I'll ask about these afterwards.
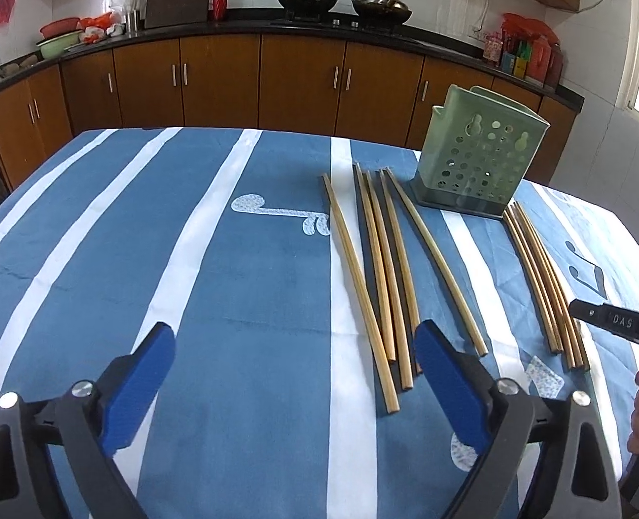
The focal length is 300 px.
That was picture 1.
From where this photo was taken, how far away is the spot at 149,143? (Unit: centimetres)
about 35.8 centimeters
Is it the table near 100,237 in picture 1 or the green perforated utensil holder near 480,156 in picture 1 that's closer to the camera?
the table
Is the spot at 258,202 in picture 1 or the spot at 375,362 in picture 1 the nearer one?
the spot at 375,362 in picture 1
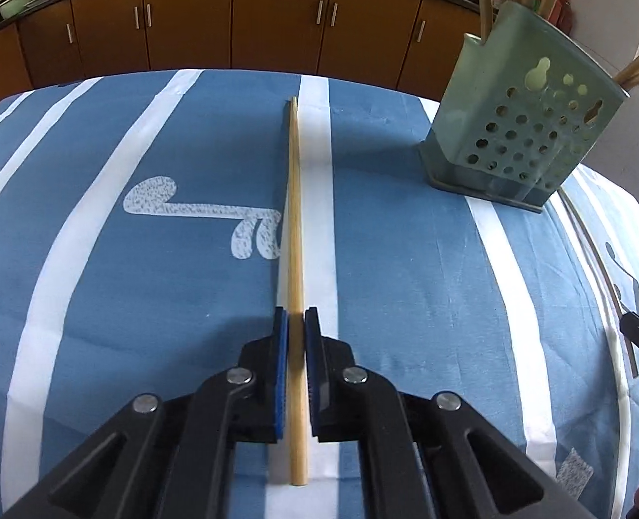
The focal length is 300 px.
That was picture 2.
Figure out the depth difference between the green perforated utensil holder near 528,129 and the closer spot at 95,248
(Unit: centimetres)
about 2.3 centimeters
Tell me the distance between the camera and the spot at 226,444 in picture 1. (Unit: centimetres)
about 13.8 centimeters
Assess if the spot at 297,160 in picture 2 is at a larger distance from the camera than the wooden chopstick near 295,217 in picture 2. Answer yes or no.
yes
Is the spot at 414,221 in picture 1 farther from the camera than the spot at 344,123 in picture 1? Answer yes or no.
no
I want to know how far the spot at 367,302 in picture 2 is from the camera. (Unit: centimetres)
about 14.1 centimeters
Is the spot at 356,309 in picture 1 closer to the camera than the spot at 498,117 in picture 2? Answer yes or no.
no
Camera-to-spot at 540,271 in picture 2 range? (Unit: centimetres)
about 17.7 centimeters
